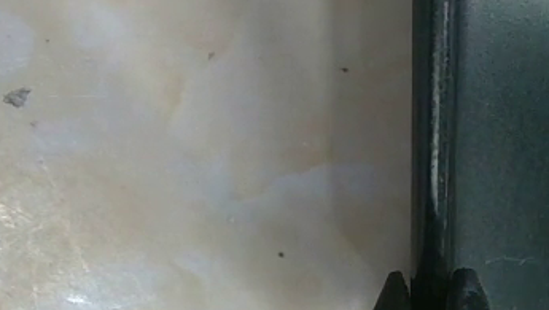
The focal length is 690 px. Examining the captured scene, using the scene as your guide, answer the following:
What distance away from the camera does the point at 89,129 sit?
0.13 m

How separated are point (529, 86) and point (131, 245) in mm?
86

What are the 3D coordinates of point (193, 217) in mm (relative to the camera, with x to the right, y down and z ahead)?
(-15, 12, 141)

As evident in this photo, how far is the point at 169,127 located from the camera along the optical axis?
0.13m

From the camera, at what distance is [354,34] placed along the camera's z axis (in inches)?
5.17

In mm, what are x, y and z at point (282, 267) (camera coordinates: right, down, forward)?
(2, 24, 147)

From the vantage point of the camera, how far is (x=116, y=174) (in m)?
0.14

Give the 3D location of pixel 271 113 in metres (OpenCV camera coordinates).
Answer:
(0.000, -0.008, 0.135)

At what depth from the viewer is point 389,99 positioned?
0.14 metres

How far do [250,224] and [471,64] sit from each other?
0.06 metres

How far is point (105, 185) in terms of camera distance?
13.7cm

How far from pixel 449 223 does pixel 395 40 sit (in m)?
0.04

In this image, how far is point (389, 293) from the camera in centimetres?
13.3

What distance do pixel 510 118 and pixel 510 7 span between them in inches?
0.92

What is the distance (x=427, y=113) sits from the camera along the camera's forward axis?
136 mm

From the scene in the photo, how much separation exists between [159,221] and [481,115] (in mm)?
68

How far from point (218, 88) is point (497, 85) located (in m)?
0.06

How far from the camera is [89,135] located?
0.437 ft
